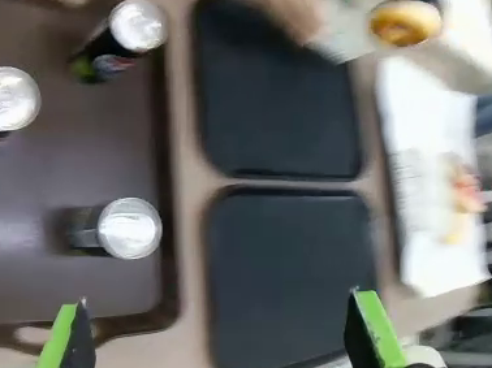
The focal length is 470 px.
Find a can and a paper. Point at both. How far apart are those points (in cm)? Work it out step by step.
Can: at (134, 30), depth: about 42.4 cm
Paper: at (426, 117), depth: about 87.4 cm
Offset across the image: about 51.9 cm
Depth offset = 87.4 - 42.4 = 45.0 cm
Distance = sqrt(offset across the image^2 + depth offset^2) = sqrt(51.9^2 + 45.0^2) = 68.7 cm
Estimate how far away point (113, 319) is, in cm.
48.4
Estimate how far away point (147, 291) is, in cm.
51.3
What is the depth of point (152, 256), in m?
0.524
